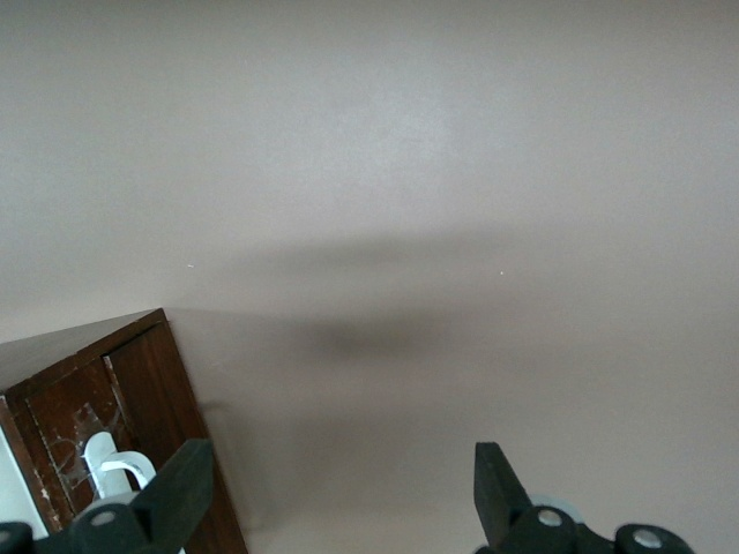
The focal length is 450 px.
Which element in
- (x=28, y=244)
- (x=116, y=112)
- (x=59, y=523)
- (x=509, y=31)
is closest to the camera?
(x=59, y=523)

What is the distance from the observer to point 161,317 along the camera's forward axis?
0.482 metres

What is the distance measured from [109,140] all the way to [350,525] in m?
0.516

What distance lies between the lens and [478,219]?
1.502 feet

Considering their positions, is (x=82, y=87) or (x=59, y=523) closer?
(x=59, y=523)

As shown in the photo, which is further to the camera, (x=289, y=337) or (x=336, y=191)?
(x=289, y=337)

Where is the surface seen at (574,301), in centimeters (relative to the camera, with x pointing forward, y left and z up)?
(47.5, -21.5, -1.9)

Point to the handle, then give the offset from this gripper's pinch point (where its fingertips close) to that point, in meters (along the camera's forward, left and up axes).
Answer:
[110, 463], offset (0.185, 0.194, -0.088)

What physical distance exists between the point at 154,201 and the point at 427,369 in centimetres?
34.3

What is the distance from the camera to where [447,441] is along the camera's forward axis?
52.0cm

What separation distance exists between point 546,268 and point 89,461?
1.462 ft

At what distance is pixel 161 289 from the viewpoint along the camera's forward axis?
48.5 centimetres

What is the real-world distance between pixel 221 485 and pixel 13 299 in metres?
0.313

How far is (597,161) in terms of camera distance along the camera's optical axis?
44.0 cm

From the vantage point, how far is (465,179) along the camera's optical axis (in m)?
0.448

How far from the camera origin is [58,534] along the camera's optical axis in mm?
102

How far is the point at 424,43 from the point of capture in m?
0.420

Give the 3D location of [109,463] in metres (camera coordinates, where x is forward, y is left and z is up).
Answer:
(0.348, 0.207, -0.141)
